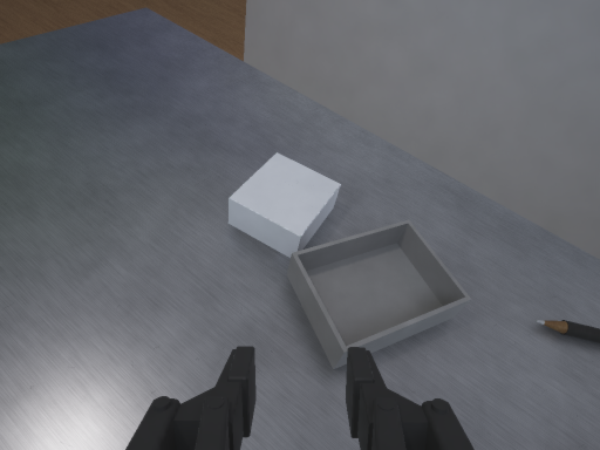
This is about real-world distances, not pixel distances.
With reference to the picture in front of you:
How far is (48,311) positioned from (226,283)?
0.148 meters

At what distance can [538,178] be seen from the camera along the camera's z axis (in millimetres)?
735

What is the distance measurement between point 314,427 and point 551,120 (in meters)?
0.663

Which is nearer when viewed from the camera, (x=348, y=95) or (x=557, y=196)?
(x=557, y=196)

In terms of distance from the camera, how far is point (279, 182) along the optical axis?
402 millimetres

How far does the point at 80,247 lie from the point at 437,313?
0.334 metres

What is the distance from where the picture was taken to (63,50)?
57.1 cm

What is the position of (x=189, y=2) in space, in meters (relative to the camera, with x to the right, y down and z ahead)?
(-0.677, -1.358, 2.330)

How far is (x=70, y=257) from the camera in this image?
353 mm

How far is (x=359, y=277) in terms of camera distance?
0.386 meters

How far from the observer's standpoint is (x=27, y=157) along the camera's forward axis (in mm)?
423

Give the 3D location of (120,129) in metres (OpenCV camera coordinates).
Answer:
(-0.225, -0.120, 0.477)

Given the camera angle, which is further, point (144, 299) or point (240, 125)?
point (240, 125)

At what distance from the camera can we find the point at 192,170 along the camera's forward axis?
45.1 centimetres

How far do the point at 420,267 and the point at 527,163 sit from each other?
485 mm

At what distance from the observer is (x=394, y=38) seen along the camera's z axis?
0.753 m
